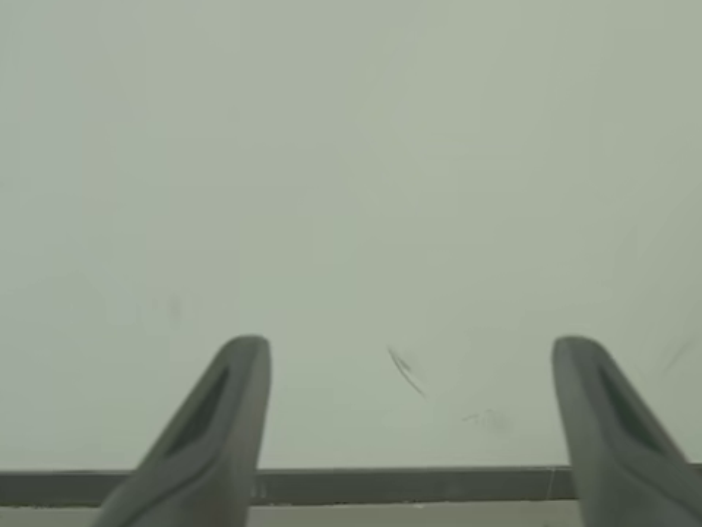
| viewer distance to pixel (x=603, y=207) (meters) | 0.55 |
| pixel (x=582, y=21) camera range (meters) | 0.48 |
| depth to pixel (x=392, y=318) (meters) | 0.61 |
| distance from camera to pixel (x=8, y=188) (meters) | 0.57 |
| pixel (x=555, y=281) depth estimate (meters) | 0.59 |
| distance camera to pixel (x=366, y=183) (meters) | 0.55 |
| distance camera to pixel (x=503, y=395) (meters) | 0.65 |
